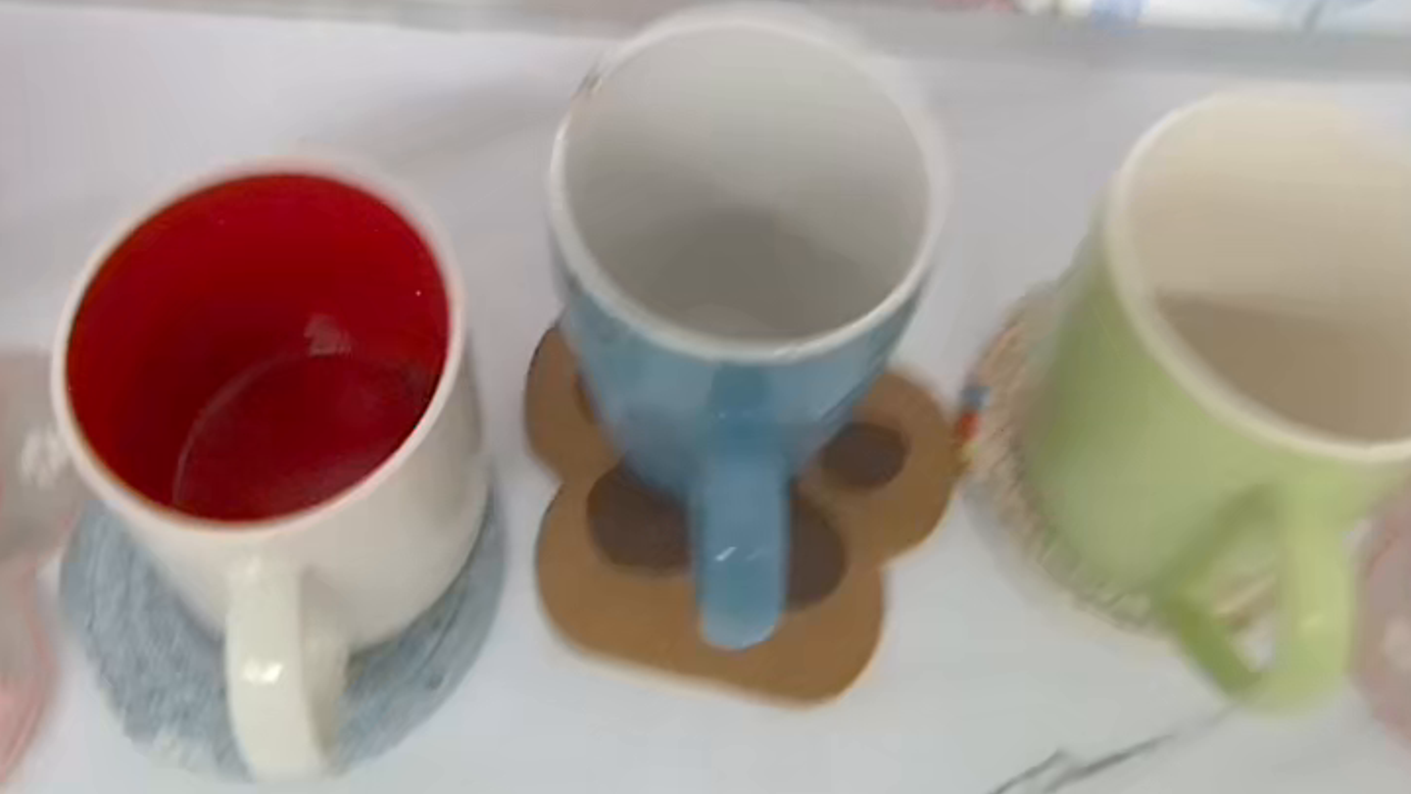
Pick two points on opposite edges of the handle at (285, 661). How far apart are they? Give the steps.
Real size ≈ 4.6 cm
Edge pixels: (281, 562), (291, 780)
Size in pixels = √((291 − 281)² + (780 − 562)²) = 218 px
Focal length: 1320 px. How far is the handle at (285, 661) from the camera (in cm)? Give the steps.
Depth = focal length × real size / size in pixels = 1320 × 4.6 / 218 = 27.9 cm
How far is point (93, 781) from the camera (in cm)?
31.1
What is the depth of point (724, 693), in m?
0.329
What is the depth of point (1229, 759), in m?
0.326
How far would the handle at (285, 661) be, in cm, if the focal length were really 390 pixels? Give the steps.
Depth = focal length × real size / size in pixels = 390 × 4.6 / 218 = 8.2 cm
